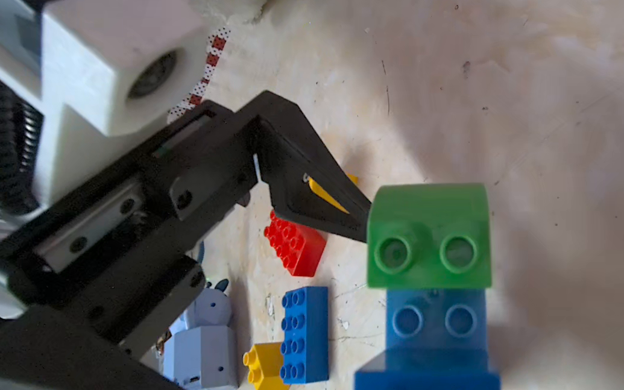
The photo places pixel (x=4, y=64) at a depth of 5 inches.
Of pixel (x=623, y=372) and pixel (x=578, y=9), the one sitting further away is pixel (x=578, y=9).
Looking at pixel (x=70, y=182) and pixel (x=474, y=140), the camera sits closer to pixel (x=70, y=182).
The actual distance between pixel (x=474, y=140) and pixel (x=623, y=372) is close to 5 inches.
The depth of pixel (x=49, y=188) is 6 inches.
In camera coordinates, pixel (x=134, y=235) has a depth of 7 inches.
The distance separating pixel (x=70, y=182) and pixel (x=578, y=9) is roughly 9 inches.
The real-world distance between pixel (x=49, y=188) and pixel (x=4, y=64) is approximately 2 inches.
